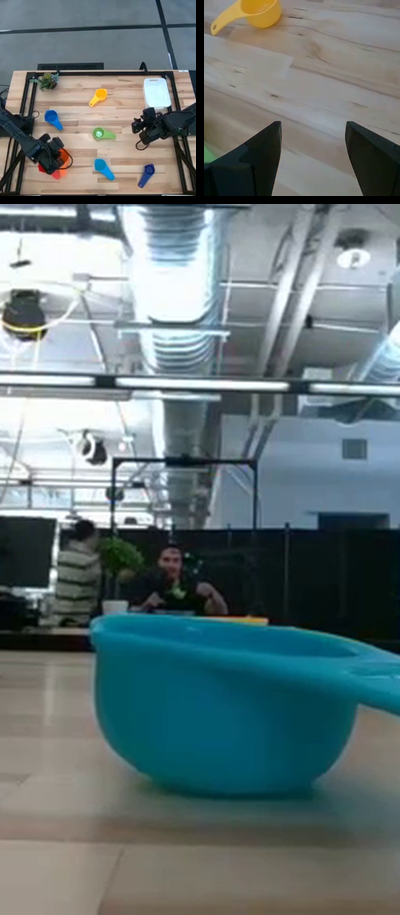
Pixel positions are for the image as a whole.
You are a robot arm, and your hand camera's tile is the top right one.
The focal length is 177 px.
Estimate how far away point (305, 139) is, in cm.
23.3
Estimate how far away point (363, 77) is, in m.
0.250
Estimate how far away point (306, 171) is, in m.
0.217
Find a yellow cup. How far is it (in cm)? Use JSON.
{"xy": [252, 12], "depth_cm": 32.1}
